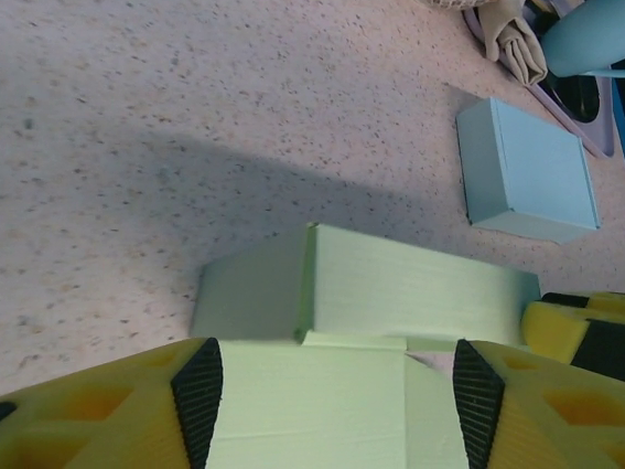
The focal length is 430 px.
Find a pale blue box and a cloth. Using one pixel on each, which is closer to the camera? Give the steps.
Pale blue box: pixel (524, 166), depth ~ 36.9 cm
Cloth: pixel (509, 33), depth ~ 41.2 cm
Compare the depths: 36.9 < 41.2
Closer to the camera: pale blue box
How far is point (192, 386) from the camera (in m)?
0.076
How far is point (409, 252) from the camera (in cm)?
17.6
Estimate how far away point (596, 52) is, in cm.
48.8
